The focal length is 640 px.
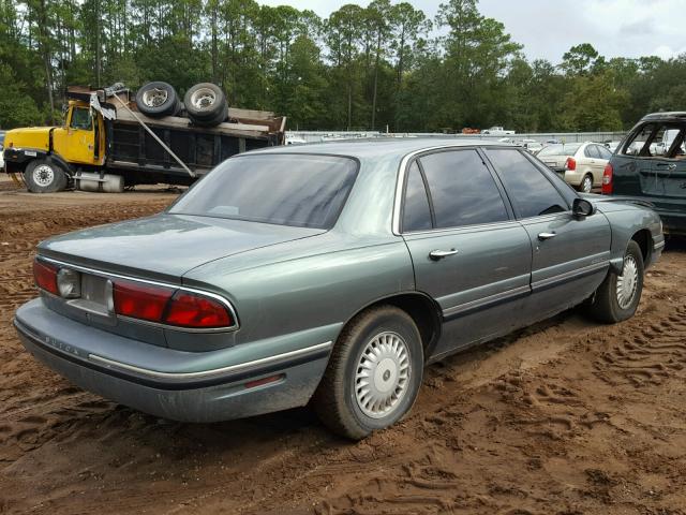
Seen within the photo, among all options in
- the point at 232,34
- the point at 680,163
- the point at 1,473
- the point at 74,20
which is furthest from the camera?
the point at 232,34

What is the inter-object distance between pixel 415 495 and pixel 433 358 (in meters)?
1.03

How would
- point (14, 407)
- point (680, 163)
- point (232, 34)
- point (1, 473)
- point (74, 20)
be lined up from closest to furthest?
point (1, 473)
point (14, 407)
point (680, 163)
point (74, 20)
point (232, 34)

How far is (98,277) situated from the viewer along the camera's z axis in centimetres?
295

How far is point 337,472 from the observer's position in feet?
9.81

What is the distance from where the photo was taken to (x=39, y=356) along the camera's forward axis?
126 inches

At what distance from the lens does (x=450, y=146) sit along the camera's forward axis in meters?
3.99

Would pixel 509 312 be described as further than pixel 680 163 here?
No

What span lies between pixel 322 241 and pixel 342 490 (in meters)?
1.14

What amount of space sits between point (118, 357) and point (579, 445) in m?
2.29

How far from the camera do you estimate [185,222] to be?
3.48m

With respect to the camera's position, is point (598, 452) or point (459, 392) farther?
point (459, 392)

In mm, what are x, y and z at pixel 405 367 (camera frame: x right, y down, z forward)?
(341, 598, 3459)

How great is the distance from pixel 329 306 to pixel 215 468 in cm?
97

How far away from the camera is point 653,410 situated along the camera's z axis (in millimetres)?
3648

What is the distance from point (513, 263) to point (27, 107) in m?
58.4

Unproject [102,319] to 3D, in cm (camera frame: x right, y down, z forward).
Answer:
(-110, 28, 291)

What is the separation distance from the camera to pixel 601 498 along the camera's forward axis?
109 inches

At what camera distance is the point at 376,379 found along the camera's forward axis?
3.30 meters

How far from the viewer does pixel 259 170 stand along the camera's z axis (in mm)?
3842

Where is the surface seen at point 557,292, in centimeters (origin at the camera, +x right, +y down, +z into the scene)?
(150, 24, 443)

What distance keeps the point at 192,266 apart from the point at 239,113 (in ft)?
55.2

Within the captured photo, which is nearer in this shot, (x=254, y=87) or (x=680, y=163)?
(x=680, y=163)
